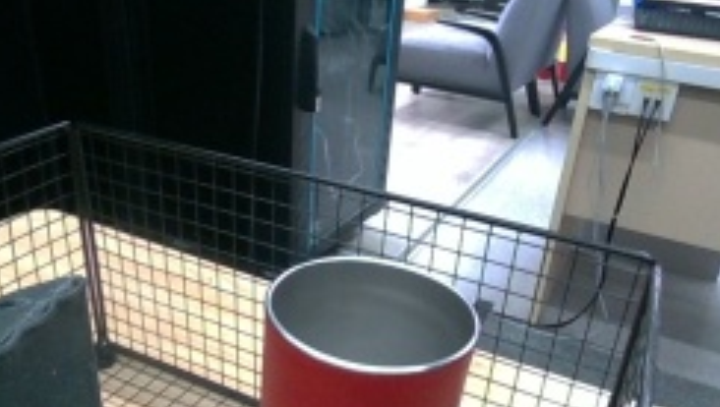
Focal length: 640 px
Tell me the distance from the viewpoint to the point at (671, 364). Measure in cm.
156.0

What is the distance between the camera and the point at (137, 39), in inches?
54.4

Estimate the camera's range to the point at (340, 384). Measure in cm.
22.0

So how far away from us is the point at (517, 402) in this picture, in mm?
415

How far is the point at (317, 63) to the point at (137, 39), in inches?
15.5

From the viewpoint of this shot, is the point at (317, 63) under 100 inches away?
Yes.

